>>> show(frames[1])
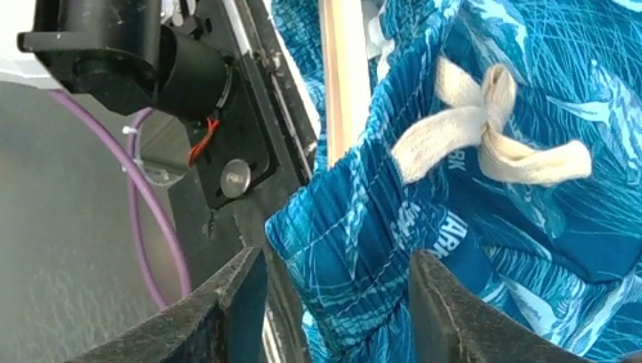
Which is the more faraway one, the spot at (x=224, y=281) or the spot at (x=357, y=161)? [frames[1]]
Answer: spot at (x=357, y=161)
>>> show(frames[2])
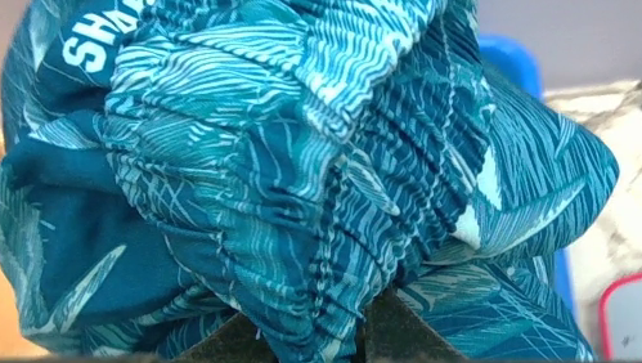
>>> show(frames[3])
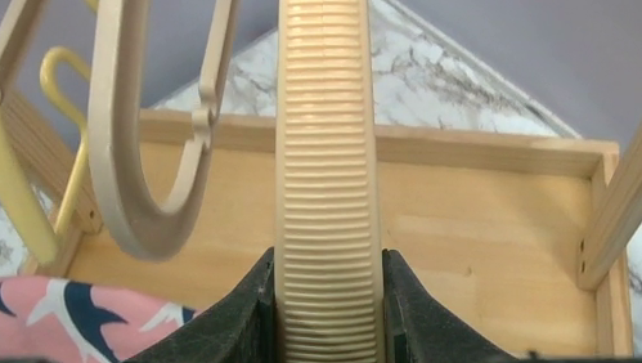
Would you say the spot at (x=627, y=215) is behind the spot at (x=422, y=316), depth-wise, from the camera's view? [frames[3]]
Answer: yes
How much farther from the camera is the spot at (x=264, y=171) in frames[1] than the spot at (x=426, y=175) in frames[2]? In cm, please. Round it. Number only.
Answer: 31
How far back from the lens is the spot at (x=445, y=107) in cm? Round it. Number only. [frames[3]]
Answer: 65
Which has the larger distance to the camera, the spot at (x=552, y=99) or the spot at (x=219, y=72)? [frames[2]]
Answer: spot at (x=552, y=99)
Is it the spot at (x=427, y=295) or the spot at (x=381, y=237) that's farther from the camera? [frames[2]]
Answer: spot at (x=427, y=295)
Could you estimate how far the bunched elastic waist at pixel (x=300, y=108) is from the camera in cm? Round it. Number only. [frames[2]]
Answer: 8
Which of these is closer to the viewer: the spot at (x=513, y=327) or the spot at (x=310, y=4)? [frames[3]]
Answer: spot at (x=310, y=4)
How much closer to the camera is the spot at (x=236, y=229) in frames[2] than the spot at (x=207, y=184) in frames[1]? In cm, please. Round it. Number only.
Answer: 36
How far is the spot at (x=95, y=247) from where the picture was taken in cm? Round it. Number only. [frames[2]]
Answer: 11
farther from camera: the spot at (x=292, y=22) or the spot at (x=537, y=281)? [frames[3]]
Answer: spot at (x=537, y=281)
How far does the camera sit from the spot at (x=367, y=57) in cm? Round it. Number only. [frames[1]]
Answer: 17
